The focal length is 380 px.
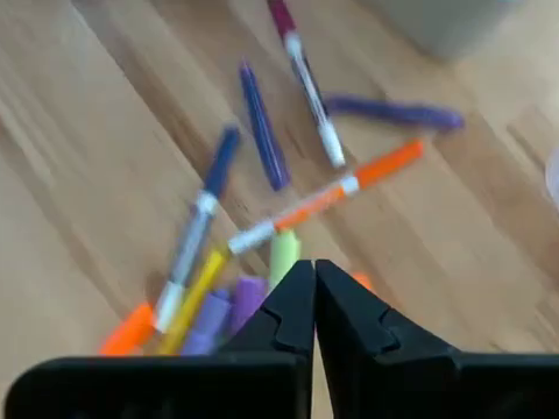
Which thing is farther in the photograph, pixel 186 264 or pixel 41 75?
pixel 41 75

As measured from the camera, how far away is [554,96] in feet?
0.79

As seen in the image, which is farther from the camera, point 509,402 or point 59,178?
point 59,178

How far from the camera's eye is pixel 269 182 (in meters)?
0.24

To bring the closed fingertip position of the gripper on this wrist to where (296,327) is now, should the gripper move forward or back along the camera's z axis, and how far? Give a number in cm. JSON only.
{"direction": "back", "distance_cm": 4.3}

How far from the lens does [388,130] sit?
0.24 m

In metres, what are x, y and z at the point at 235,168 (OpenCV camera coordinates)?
(-0.029, -0.027, 0.248)

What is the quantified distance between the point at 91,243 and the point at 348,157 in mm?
177

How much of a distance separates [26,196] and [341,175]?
0.694ft

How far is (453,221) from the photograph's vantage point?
9.31 inches

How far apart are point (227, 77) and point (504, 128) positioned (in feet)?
0.60

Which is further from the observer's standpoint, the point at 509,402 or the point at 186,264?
the point at 186,264

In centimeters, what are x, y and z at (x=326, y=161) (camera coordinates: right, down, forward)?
(3.0, -3.1, 24.5)

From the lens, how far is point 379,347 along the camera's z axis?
6.0cm

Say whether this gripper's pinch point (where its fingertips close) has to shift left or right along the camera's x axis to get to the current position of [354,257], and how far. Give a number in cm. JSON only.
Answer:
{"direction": "right", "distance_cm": 3.6}

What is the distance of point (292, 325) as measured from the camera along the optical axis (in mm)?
67

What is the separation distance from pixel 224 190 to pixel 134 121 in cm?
7.8

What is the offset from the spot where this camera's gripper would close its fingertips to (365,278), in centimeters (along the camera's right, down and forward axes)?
(4.2, 2.4, 12.6)

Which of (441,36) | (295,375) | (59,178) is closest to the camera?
(295,375)

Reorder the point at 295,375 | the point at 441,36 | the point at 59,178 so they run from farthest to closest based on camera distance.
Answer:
1. the point at 59,178
2. the point at 441,36
3. the point at 295,375

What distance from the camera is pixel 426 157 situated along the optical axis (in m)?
0.24

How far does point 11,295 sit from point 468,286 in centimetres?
29.3

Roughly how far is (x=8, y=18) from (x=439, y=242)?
336mm

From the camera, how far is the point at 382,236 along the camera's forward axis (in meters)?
0.24

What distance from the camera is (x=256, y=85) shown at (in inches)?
9.83

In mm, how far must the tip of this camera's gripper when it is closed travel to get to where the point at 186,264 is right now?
143

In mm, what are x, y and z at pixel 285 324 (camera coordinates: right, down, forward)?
(1, 20, 68)
